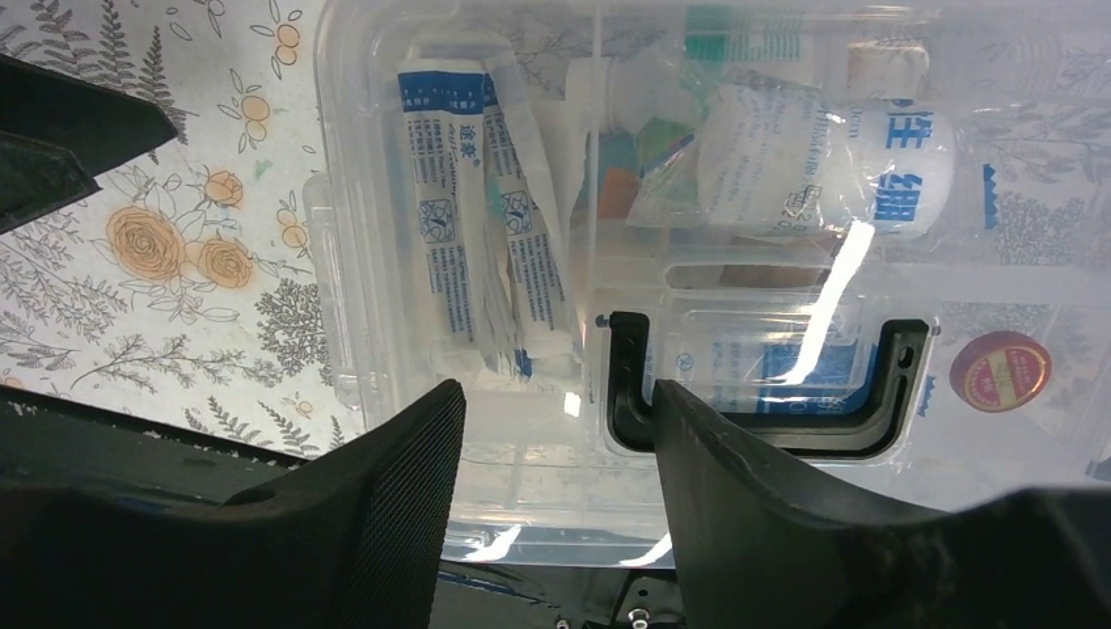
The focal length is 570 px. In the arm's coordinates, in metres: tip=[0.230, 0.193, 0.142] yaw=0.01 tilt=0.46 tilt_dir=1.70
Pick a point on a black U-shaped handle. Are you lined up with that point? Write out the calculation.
Black U-shaped handle: pixel (850, 435)
Where the gripper would land: (562, 358)
Offset right in the picture ~ 0.079 m
Offset up in the picture ~ -0.014 m
Picture right, in the arm's axes = (cos(yaw), sin(yaw)) = (cos(0.01), sin(0.01)) = (1.000, 0.010)
Picture up, in the arm's axes = (-sin(yaw), cos(yaw)) = (-0.010, 1.000)
Move = offset right * picture right + offset up * picture up = 0.079 * (1.000, 0.010) + (-0.014) * (-0.010, 1.000) = (0.079, -0.013) m
Goal = tip + move = (0.230, 0.193) + (0.079, -0.013) = (0.309, 0.180) m
Length of the move = sqrt(0.079**2 + (-0.013)**2) = 0.080 m
Lined up (within 0.02 m)? 0.080 >= 0.02, so no
